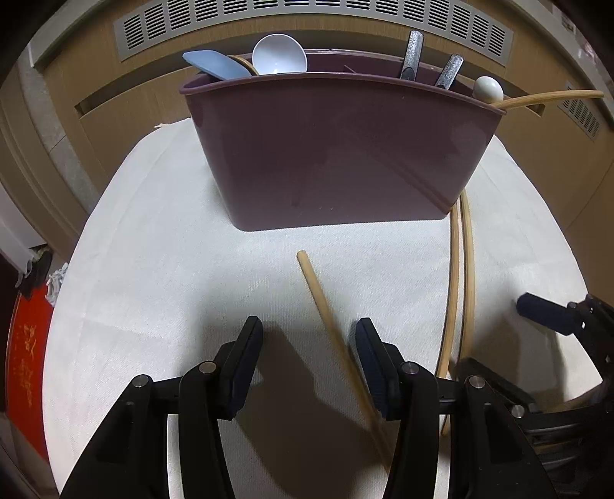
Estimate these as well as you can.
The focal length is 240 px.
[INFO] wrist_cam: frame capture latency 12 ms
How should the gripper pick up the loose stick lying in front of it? Close gently across its thin width
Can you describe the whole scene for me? A purple container holding spoons and other utensils stands on a table with a white cover. Thin wooden sticks lie on the table near it, and black gripper fingers reach in from the bottom and right. Behind the table are tan panels with a vent grille.
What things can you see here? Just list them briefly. Container, spoons, wooden sticks, covered table, black grippers
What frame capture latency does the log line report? 12 ms
What's the range from the camera to the single chopstick at (334, 338)? Round it. Spell it out. twelve centimetres
